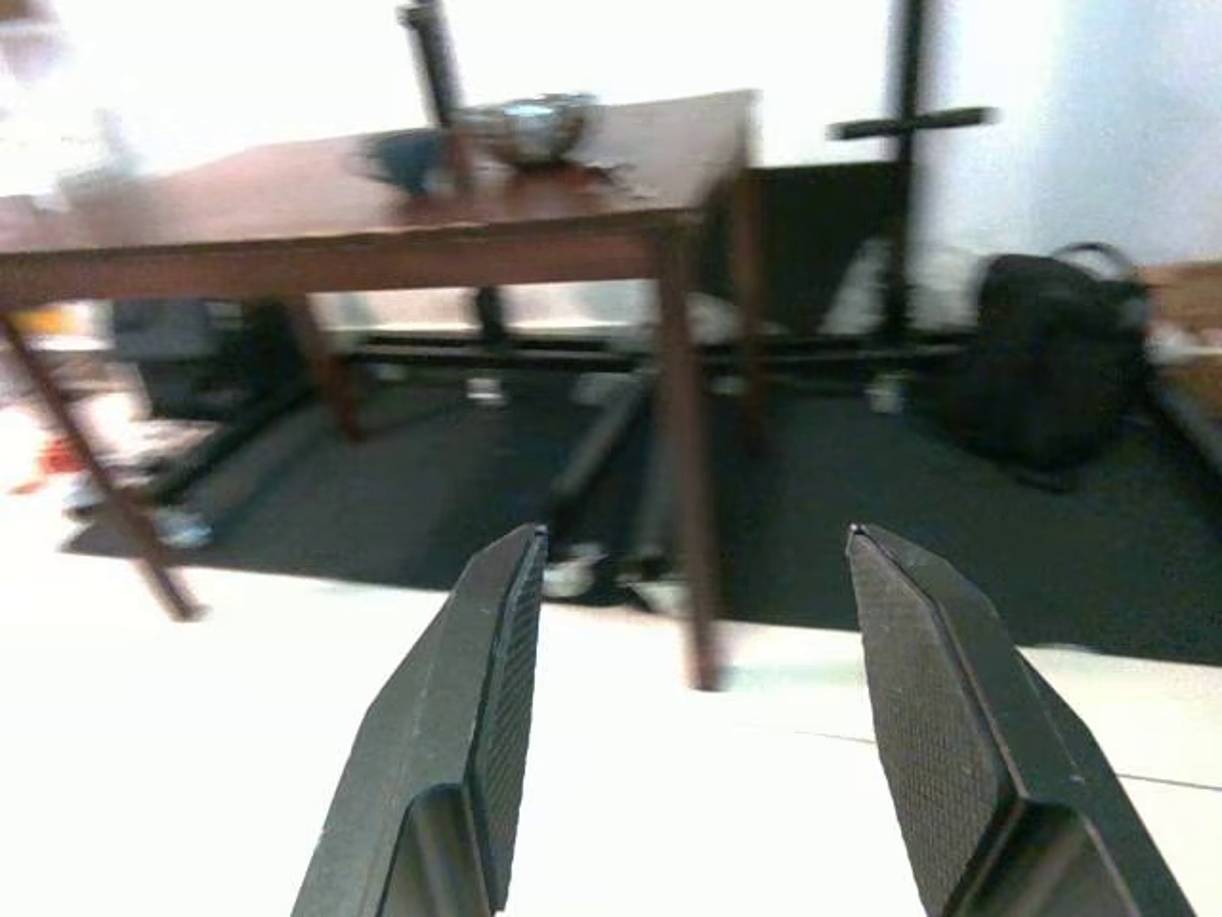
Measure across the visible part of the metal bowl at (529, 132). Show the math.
Real size ≈ 13.9 cm
Opposite edges: (475, 141), (586, 123)
Size in pixels = sqrt((586 - 475)^2 + (141 - 123)^2) = 112 px
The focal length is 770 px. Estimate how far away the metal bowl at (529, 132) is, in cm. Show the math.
Distance = focal length * real size / size in pixels = 770 * 13.9 / 112 = 95.6 cm
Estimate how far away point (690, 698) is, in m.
1.042
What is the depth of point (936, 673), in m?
0.081
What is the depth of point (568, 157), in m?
0.936
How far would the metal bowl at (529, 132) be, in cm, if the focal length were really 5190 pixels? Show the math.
Distance = focal length * real size / size in pixels = 5190 * 13.9 / 112 = 644.1 cm
